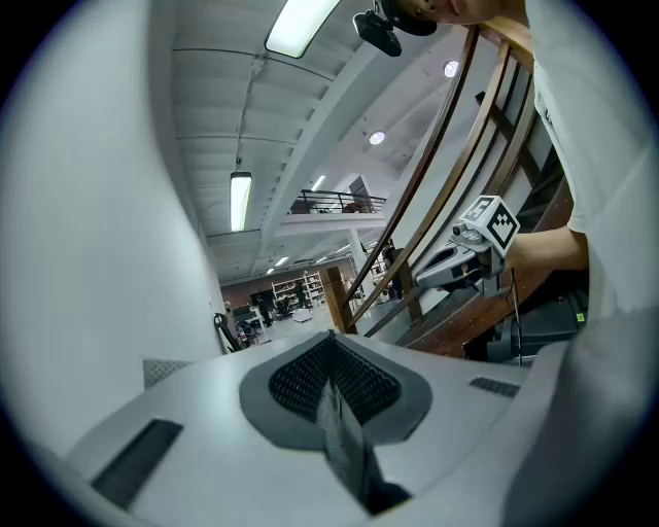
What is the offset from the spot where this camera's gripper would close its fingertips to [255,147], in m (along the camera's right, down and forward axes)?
(-0.707, -1.144, 1.112)

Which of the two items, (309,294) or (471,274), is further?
(309,294)

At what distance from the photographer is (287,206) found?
7.125ft

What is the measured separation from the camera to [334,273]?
4.971 feet

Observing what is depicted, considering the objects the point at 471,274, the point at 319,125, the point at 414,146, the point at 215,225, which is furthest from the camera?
the point at 414,146

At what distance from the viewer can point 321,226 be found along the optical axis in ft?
12.892

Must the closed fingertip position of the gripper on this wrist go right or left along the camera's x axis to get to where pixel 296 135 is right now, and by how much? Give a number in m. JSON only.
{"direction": "left", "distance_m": 0.325}

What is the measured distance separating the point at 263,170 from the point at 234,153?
1.362ft

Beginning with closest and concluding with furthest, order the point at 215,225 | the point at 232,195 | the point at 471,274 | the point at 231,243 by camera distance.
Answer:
the point at 471,274
the point at 232,195
the point at 215,225
the point at 231,243

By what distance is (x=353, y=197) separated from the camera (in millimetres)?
5421

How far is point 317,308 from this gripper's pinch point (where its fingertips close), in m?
5.942

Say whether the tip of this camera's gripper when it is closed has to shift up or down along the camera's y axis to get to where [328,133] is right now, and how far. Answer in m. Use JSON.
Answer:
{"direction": "up", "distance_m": 1.160}

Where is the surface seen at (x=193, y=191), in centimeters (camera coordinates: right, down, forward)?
(-157.5, -80.3, 138.1)

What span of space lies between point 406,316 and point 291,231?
2.949 m

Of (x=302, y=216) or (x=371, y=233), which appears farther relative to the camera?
(x=371, y=233)

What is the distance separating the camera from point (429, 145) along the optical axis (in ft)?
1.949

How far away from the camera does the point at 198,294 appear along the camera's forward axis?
1.251 metres

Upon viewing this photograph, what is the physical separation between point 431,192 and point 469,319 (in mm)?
1823

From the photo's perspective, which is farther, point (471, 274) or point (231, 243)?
point (231, 243)

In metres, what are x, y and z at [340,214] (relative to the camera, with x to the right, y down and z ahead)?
(0.327, -1.311, 4.286)

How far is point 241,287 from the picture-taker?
5.696 metres

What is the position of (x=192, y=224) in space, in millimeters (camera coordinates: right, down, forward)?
(-1580, -417, 1437)

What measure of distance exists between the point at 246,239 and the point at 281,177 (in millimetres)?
1781

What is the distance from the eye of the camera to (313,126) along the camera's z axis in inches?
43.35

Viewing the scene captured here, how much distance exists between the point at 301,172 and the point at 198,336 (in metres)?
1.795

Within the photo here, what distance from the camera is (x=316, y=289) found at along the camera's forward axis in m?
6.154

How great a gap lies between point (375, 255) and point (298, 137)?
1.361 metres
